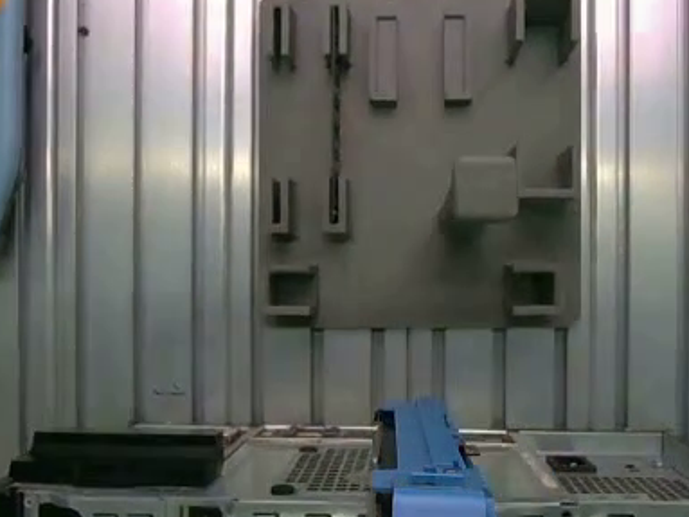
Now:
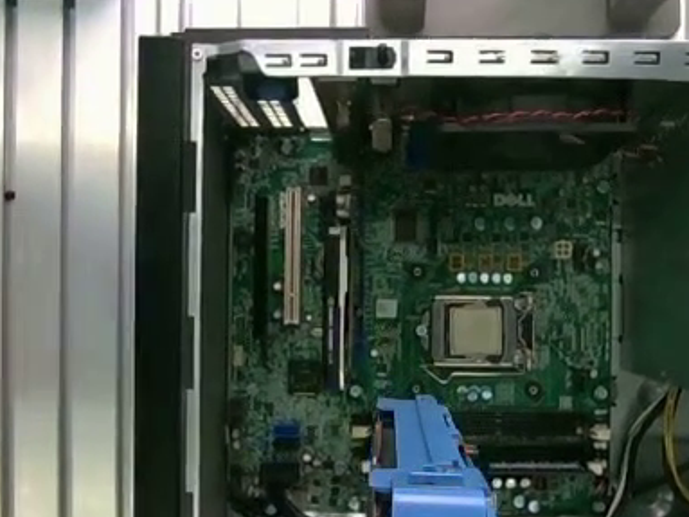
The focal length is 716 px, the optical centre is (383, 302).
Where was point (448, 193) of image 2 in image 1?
hidden
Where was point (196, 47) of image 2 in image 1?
[29, 495]
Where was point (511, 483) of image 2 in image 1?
out of view
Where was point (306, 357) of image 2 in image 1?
out of view
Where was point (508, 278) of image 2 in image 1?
out of view
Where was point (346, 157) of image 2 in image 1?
hidden
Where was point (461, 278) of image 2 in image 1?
out of view
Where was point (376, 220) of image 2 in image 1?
out of view
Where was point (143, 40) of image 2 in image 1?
out of view
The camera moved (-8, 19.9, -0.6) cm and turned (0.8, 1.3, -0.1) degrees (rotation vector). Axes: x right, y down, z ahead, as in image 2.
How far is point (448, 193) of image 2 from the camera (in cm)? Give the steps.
In image 1: hidden, so can't triangulate
Depth by eye ≈ 46.1 cm
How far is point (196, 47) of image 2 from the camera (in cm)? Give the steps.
In image 1: (29, 495)
Lens distortion: small
Without the rotation = (29, 495) rotated by (-0.8, -1.3, 0.1) degrees = (7, 507)
Shift in y = 507 - 47 = 460 px
Pixels from centre = 507 - 302 = 205 px
Depth = (focal length · move down - pixels from centre · move ahead) / shift = (716 · 19.9 - 205 · (-0.6)) / 460 = (14248.4 - (-123)) / 460 = 14371.4 / 460 = 31.2 cm
